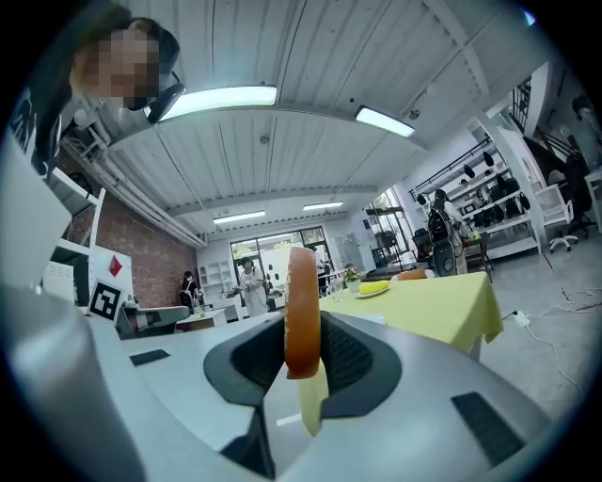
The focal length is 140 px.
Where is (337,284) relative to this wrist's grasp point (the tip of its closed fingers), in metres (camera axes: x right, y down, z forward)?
(0.191, 0.176, 0.633)

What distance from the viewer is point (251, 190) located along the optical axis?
9.349 ft

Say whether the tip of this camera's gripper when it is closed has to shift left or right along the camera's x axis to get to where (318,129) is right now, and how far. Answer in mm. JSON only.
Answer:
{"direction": "right", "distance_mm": 230}

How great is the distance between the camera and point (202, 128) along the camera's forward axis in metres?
1.247

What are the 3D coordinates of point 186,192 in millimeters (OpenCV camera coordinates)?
(-2282, -984, 2207)

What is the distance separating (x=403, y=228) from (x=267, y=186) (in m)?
5.282

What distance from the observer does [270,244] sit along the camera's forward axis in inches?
179.21

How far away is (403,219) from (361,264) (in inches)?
106.57

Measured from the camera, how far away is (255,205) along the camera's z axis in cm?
347.5

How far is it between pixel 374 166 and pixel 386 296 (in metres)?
3.444

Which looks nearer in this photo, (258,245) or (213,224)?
(213,224)

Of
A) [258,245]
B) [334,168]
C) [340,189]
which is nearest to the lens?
[334,168]

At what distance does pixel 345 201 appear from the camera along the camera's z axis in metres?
4.405

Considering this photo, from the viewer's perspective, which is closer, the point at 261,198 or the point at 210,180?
the point at 210,180

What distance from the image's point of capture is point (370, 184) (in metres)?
3.764

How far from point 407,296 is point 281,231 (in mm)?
4372

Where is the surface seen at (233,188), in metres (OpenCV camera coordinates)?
(-1.426, -1.106, 2.610)

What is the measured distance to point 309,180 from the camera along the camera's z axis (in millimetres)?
3050

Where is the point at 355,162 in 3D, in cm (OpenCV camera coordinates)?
(111.7, -174.2, 271.3)

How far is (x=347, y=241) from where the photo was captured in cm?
478.5

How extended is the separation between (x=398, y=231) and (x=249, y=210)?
5402 mm

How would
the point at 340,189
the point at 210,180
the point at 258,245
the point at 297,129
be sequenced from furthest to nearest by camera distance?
the point at 258,245
the point at 340,189
the point at 210,180
the point at 297,129

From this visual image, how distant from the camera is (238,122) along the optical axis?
53.89 inches

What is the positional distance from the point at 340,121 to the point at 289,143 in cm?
83.3

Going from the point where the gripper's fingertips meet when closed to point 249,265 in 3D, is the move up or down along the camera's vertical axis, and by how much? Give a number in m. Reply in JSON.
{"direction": "down", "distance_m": 0.338}

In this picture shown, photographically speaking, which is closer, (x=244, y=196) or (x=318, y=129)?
(x=318, y=129)

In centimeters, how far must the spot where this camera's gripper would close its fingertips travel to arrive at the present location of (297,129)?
232.9
